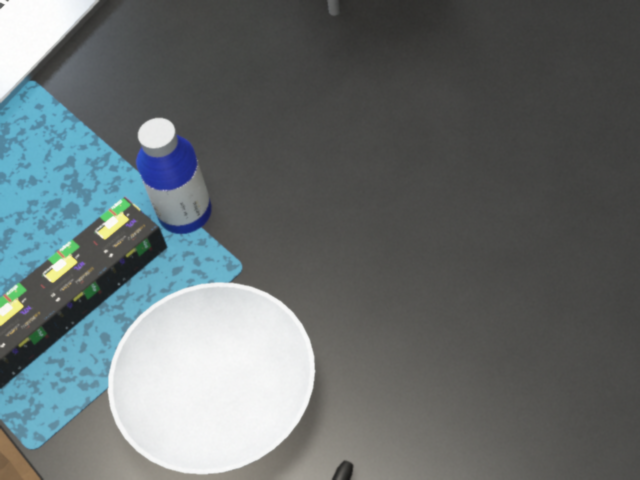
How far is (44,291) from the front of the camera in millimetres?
932

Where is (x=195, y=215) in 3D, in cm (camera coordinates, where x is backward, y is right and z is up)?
(-97.5, -10.9, 2.2)

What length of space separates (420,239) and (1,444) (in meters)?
1.216

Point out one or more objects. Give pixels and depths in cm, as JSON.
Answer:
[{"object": "bowl", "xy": [211, 378], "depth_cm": 91.2}]

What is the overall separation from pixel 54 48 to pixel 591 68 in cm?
52.7

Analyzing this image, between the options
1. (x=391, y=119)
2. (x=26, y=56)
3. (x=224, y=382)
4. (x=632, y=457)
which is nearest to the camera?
(x=632, y=457)

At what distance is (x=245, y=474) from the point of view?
2.855 ft

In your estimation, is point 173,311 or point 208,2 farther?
point 208,2

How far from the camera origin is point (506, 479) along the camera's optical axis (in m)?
0.849

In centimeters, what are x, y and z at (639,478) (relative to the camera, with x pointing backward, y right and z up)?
(-84.0, 24.1, -18.0)

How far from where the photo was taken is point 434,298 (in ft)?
3.071

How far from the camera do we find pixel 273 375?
905 mm

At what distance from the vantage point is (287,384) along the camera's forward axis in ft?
2.923

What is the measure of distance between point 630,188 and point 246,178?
34.3cm

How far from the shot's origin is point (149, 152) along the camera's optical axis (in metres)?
0.906

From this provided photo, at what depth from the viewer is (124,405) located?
2.857 feet

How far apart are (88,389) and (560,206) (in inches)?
17.07
